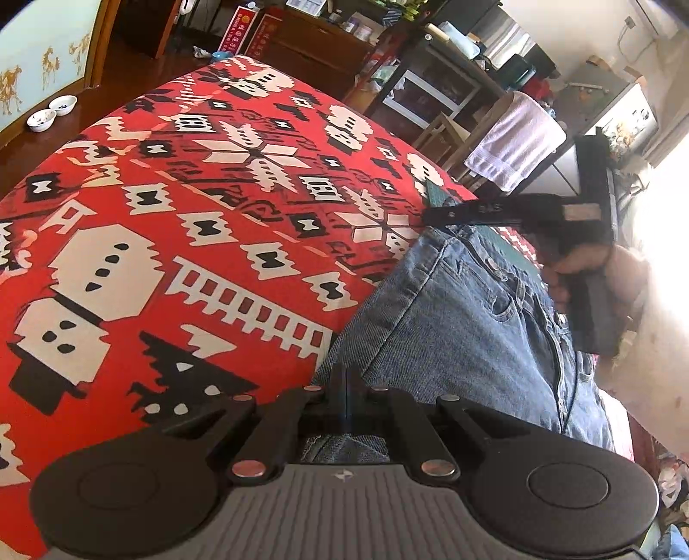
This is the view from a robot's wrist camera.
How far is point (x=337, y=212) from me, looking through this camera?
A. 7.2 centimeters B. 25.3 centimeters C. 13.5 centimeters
B.
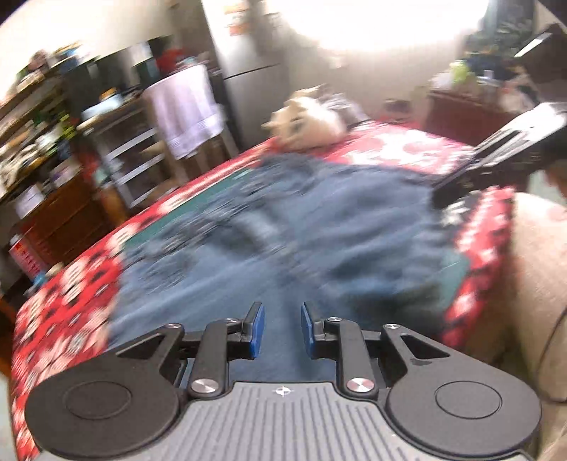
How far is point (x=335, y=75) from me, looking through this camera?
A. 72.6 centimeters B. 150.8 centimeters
B.
